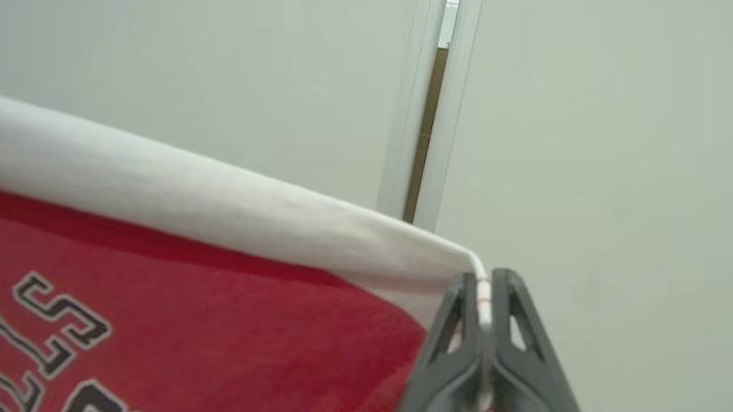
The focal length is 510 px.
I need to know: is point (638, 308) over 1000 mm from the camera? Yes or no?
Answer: no
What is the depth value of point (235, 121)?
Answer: That's 773 mm.
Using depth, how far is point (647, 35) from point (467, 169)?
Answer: It comes to 291 mm.
